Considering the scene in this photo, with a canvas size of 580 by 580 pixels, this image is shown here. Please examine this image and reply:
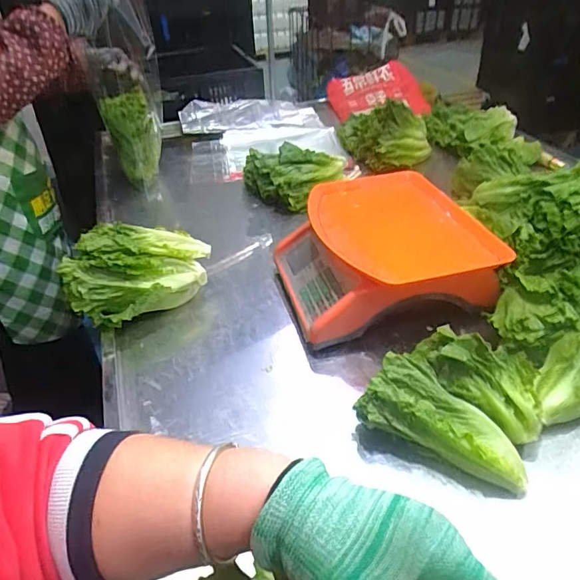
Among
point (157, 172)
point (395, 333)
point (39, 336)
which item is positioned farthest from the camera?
point (157, 172)

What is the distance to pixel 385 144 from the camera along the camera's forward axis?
3.726ft

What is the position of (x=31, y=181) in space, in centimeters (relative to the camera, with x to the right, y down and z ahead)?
(-55.9, -23.5, 103.1)

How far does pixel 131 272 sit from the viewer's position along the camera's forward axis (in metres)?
0.705

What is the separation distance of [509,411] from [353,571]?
0.399 meters

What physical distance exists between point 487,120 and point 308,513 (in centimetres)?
124.0

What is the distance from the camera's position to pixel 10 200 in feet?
3.237

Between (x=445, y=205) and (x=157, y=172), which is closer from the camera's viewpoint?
(x=445, y=205)

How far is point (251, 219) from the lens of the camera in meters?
1.060

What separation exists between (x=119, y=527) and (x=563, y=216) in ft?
2.324

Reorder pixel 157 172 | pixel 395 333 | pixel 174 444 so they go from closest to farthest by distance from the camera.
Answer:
pixel 174 444 < pixel 395 333 < pixel 157 172

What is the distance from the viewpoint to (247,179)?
3.497ft

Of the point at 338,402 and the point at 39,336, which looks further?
the point at 39,336

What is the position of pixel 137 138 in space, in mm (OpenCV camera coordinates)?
(-330, -329, 1032)

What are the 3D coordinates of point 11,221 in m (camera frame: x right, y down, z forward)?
(-0.586, -0.144, 1.004)

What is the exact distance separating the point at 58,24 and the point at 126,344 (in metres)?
0.530

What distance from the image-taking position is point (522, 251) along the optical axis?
2.199 feet

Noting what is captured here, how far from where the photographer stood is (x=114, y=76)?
1.207m

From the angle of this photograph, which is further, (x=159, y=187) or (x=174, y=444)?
(x=159, y=187)

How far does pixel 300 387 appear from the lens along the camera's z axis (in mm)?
688

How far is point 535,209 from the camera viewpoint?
73.3cm

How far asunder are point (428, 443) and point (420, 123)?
949 mm

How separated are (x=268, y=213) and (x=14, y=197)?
0.527 meters
